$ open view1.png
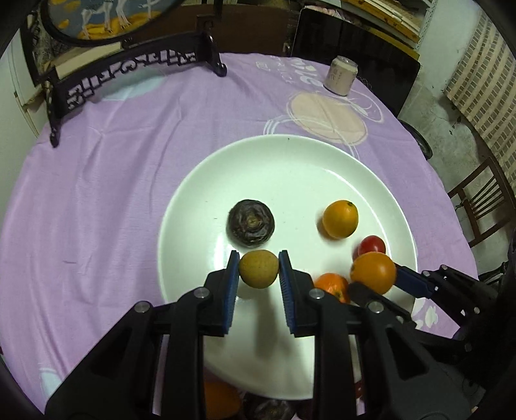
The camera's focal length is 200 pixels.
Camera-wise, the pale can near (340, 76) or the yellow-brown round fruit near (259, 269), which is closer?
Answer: yellow-brown round fruit
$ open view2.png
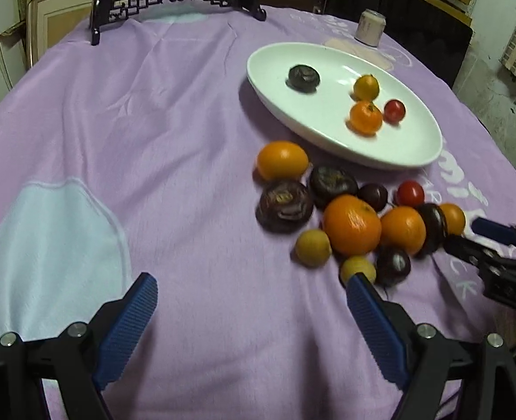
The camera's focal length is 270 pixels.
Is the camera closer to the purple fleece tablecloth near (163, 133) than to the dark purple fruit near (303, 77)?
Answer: yes
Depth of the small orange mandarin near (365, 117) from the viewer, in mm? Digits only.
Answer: 260
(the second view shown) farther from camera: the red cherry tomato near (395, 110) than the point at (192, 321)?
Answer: yes
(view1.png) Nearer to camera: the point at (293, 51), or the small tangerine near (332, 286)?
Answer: small tangerine near (332, 286)
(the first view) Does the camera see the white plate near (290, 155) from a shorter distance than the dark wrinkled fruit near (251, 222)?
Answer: no
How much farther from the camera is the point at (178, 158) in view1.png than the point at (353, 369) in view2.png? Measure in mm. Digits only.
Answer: 77
